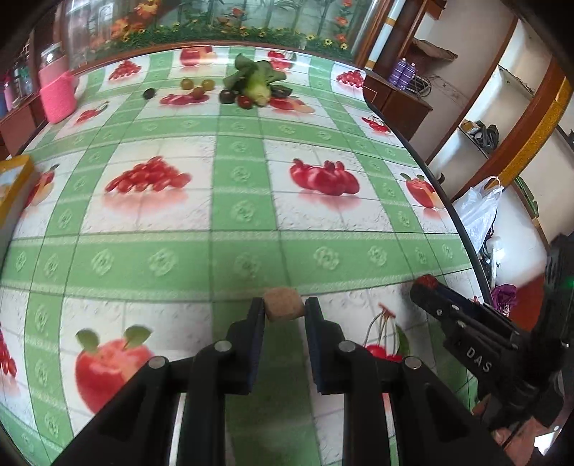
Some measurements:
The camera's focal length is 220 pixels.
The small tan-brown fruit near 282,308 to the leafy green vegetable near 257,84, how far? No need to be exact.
339mm

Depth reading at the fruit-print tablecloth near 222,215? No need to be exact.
183mm

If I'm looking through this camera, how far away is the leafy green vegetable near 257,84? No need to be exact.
281mm

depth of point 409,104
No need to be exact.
1029mm

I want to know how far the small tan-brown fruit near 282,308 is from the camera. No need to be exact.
113mm

